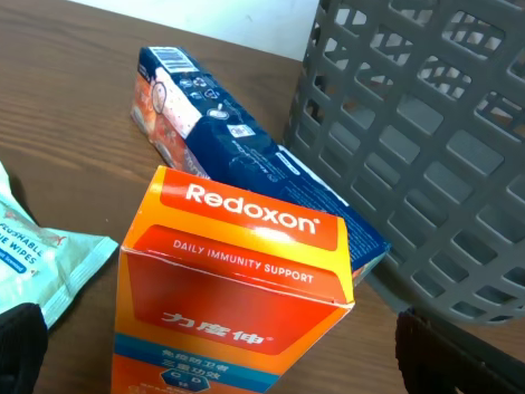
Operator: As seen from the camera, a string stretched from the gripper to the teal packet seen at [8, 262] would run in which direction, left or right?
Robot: Left
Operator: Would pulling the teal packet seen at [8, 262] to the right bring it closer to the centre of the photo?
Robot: Yes
